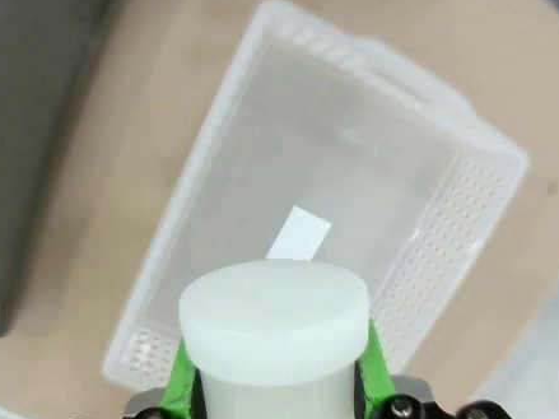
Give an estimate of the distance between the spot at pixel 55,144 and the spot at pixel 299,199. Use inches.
7.9
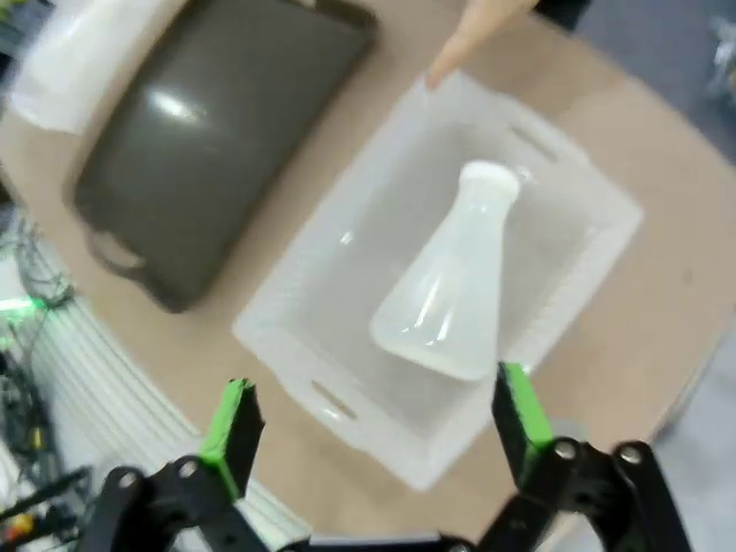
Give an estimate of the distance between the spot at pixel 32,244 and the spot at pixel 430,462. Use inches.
34.9
